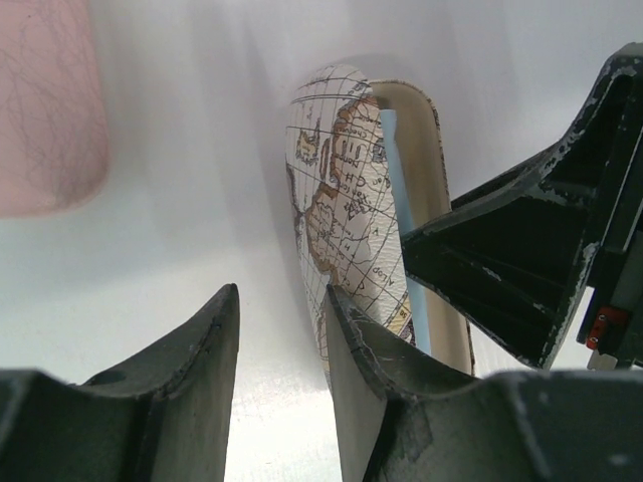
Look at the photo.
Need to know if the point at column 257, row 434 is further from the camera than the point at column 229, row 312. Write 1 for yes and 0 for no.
1
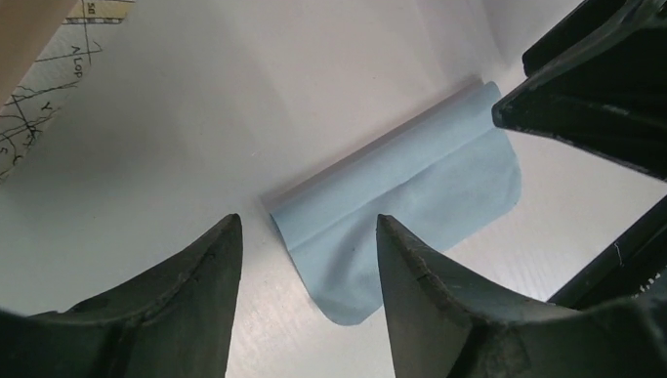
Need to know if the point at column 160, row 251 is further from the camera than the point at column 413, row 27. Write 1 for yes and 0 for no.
0
